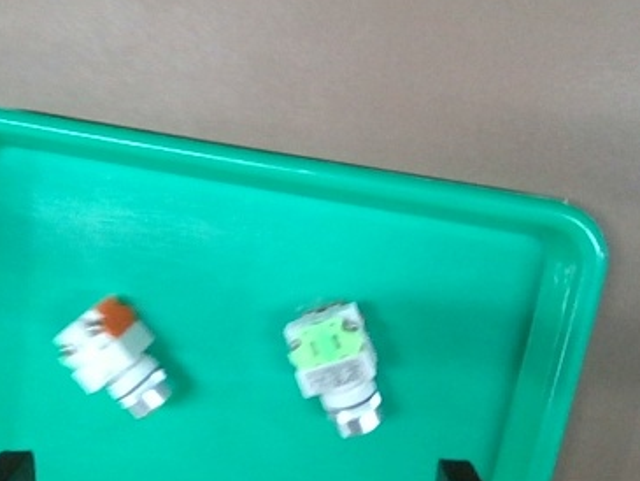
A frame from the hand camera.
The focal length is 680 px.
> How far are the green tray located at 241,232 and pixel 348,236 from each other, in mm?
56mm
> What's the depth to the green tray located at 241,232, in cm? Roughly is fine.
36cm
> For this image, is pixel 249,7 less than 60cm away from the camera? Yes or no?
yes
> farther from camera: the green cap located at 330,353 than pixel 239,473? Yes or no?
no
